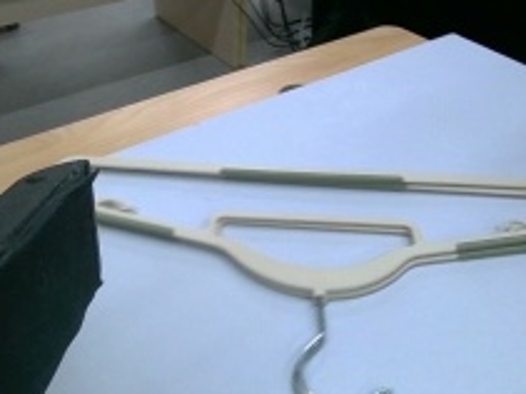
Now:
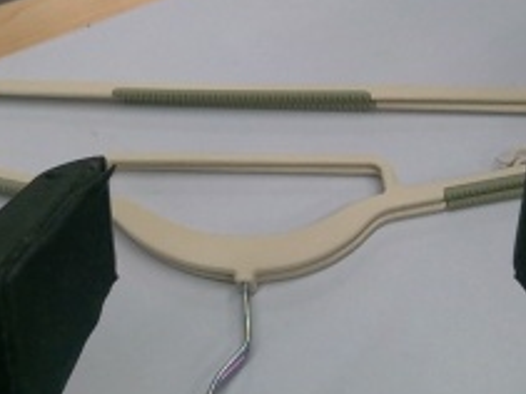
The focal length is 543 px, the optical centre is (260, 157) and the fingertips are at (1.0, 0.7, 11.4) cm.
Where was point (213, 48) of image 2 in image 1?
[287, 143]
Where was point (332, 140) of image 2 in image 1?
[376, 209]
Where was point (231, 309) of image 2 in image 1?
[310, 315]
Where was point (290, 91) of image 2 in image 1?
[345, 174]
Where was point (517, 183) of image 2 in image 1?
[512, 242]
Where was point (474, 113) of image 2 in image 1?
[481, 195]
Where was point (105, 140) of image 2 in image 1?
[216, 203]
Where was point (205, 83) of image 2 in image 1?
[284, 167]
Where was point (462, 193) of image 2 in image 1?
[470, 247]
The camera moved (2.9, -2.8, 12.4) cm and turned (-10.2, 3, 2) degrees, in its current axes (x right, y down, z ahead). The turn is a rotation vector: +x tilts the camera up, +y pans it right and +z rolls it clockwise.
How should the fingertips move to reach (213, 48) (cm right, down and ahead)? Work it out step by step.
Same point in image 1: (287, 143)
Lens distortion: small
Without the rotation = (287, 143) rotated by (10.2, -3, -2) degrees = (257, 44)
Shift in x = 257 - 213 = 44 px
Pixels from centre = 257 - 260 = -3 px
Depth = (focal length × move right - pixels from centre × move ahead) / shift = (543 × 2.9 - (-3) × 12.4) / 44 = (1574.7 - (-37.2)) / 44 = 1611.9 / 44 = 36.6 cm
Right of the camera = (x - centre x) × depth / focal length = (213 - 260) × 36.6 / 543 = -3.2 cm
Down from the camera = (y - centre y) × depth / focal length = (48 - 157) × 36.6 / 543 = -7.3 cm
Offset = (right, down, depth) - fingertips = (-3.2, -7.3, 36.6) - (1.0, 0.7, 11.4) = (-4.2, -8.0, 25.2) cm
Would closing now pinch that exact spot? no
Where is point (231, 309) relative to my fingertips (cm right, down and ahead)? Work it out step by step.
Same point in image 1: (310, 315)
Lens distortion: small
Without the rotation = (310, 315) rotated by (10.2, -3, -2) degrees = (284, 213)
Shift in y = 213 - 309 = -96 px
Pixels from centre = 213 - 157 = 56 px
Depth = (focal length × move down - pixels from centre × move ahead) / shift = (543 × (-2.8) - 56 × 12.4) / (-96) = (-1520.4 - 694.4) / (-96) = -2214.8 / (-96) = 23.1 cm
Right of the camera = (x - centre x) × depth / focal length = (231 - 260) × 23.1 / 543 = -1.2 cm
Down from the camera = (y - centre y) × depth / focal length = (309 - 157) × 23.1 / 543 = 6.5 cm
Offset = (right, down, depth) - fingertips = (-1.2, 6.5, 23.1) - (1.0, 0.7, 11.4) = (-2.2, 5.8, 11.7) cm
Would closing now pinch that exact spot? no
